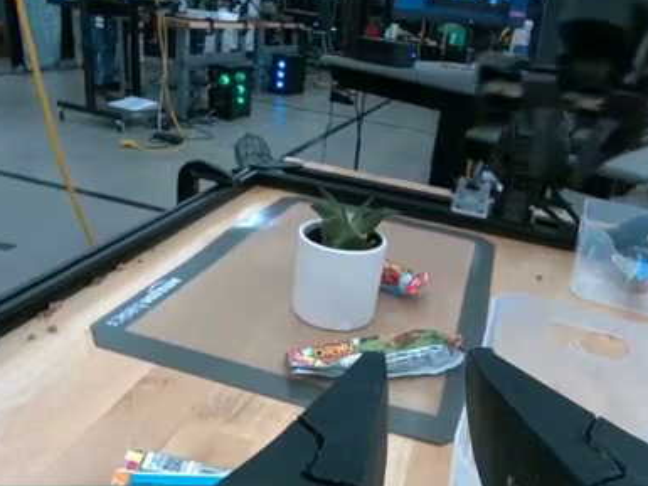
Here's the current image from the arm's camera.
Let me check the distance from the surface at (219, 372) to the surface at (465, 340). Answer in centimeters. A rough figure will do. Digits only.
21
Work out how far the surface at (219, 372) is from the camera's viewpoint. Answer in centimeters. A rough figure will do. Digits only.
39
By what amount is the surface at (645, 290) deeper than the surface at (150, 325) (centimeters)? A rough figure will do. Digits only.
10
Please report the distance between the lens and the surface at (465, 340). Answer in centimeters. A rough figure will do. Digits only.
47
